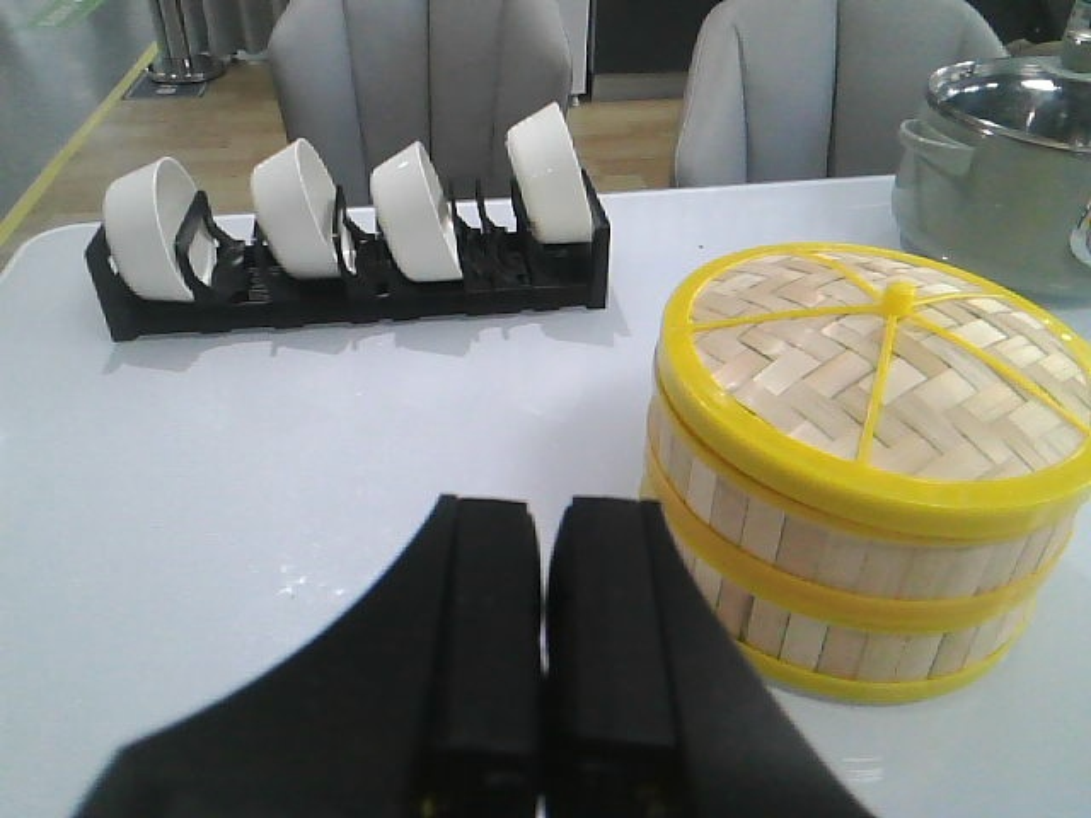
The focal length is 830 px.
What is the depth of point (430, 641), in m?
0.080
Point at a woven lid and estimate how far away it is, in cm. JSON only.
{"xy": [892, 391], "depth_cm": 37.4}
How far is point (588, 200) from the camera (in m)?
0.679
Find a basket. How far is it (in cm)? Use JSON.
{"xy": [870, 459], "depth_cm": 35.1}
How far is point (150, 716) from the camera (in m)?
0.406
